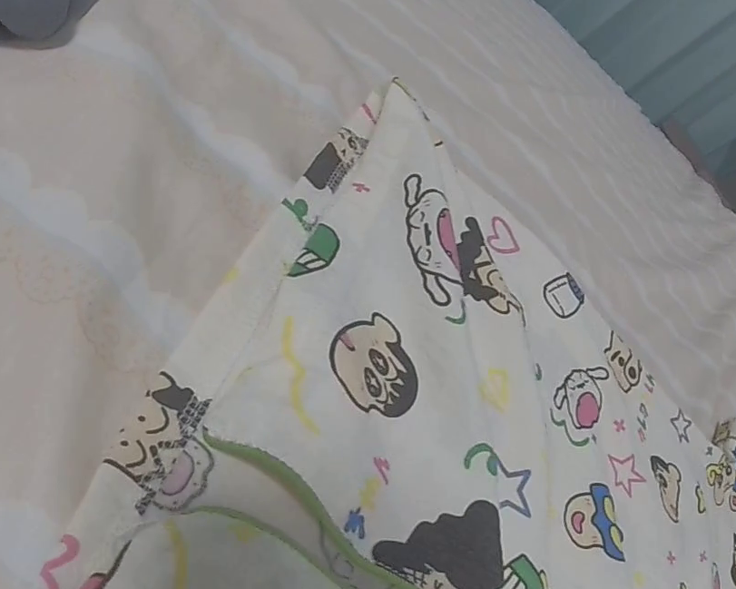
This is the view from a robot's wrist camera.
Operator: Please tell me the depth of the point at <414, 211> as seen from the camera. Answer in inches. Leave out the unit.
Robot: 8.5
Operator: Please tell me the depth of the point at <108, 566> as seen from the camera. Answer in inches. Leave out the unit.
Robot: 3.4
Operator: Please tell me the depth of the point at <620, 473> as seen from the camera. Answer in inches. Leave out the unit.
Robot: 9.5
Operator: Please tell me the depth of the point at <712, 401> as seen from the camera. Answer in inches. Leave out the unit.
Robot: 15.3
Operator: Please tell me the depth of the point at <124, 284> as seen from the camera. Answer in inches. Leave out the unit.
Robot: 5.2
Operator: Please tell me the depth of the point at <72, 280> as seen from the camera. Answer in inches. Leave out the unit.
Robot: 4.9
